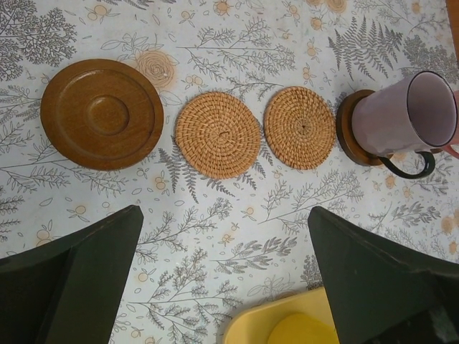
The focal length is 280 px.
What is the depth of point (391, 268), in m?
0.07
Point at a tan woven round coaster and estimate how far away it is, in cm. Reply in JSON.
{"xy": [217, 130], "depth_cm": 31.3}
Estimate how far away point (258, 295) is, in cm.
32.2
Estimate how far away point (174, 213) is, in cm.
29.4
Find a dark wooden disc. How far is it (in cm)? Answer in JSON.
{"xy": [102, 116], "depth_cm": 27.0}
